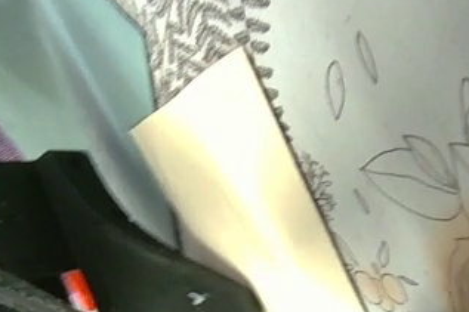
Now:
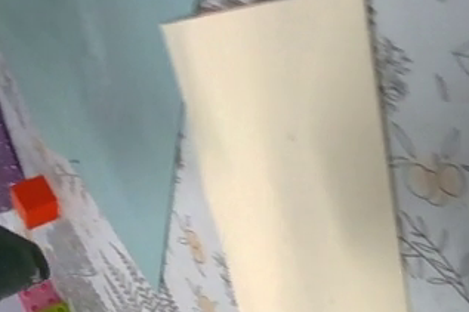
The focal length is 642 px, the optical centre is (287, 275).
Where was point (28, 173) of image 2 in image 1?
hidden
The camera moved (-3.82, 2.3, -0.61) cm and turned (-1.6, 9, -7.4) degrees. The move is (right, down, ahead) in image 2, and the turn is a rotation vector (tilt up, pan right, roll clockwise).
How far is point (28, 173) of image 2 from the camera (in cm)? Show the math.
Match in image 1: hidden, so can't triangulate
Depth ≈ 49.7 cm
